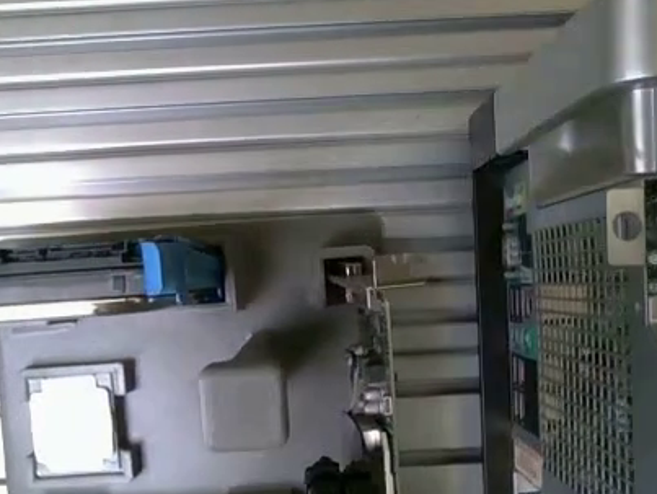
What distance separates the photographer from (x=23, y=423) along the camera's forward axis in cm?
33.5

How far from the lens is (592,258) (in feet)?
0.805

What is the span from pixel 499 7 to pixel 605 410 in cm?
23.3

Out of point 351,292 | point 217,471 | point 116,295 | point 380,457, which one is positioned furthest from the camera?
point 217,471

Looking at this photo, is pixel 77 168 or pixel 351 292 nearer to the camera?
pixel 351 292

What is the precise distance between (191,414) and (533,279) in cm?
18.9

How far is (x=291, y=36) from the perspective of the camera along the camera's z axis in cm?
36.5

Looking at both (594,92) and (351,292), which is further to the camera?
(351,292)

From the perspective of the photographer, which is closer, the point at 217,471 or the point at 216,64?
the point at 217,471

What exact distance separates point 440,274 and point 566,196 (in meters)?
0.104

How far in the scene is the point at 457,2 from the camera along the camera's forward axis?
0.369 metres

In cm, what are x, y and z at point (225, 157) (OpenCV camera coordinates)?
(-5.7, -4.9, 36.0)

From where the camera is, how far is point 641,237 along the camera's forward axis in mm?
207

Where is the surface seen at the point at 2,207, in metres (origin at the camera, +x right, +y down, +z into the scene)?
(-0.183, -0.022, 0.352)

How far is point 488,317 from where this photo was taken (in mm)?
343

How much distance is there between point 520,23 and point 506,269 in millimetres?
138

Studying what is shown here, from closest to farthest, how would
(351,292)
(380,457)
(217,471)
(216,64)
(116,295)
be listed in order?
(116,295)
(380,457)
(351,292)
(217,471)
(216,64)

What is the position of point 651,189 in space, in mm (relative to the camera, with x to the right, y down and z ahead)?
(102, -18, 212)

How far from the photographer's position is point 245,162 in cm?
36.0

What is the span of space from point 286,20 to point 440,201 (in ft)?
0.431

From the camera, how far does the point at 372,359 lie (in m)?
0.289

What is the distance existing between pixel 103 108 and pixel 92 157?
28mm

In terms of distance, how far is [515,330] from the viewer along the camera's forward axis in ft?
1.088
